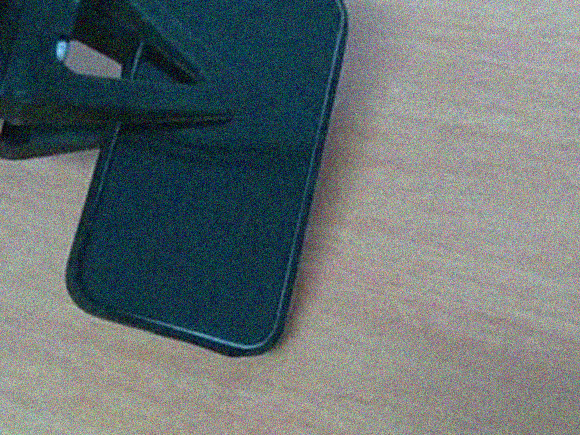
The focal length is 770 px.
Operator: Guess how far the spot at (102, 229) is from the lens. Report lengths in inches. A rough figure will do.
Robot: About 10 in from the camera.
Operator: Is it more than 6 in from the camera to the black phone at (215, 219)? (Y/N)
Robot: Y
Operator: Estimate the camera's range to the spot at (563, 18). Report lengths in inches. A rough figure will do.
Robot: I'd say 13 in.
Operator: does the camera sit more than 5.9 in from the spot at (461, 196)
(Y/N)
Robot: Y
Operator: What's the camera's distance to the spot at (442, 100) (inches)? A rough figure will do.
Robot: That's 12 in.
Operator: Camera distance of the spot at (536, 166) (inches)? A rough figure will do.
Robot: Depth: 11 in.
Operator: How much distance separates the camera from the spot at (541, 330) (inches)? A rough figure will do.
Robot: It's 10 in away.
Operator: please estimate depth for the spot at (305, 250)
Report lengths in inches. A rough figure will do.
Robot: Approximately 11 in.
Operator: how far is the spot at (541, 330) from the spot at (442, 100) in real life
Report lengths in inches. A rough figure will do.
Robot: 4 in
